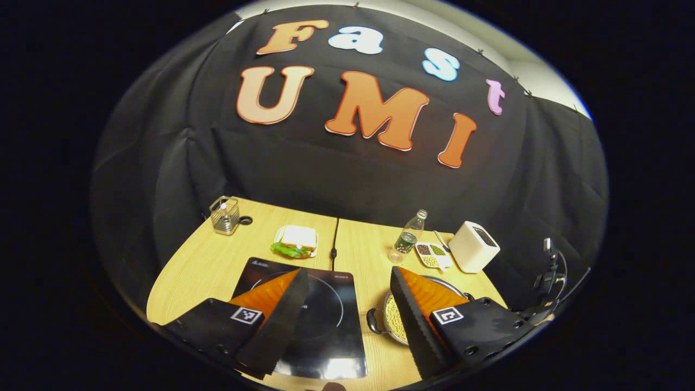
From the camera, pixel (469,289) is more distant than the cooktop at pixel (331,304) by 11 cm.
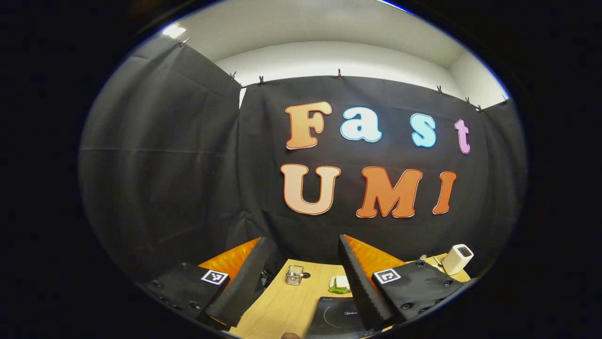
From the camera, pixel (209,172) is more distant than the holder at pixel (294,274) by 10 cm.
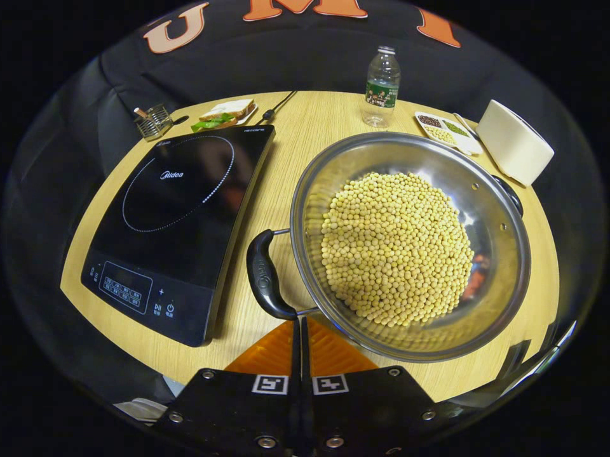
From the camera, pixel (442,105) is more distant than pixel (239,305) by 26 cm.
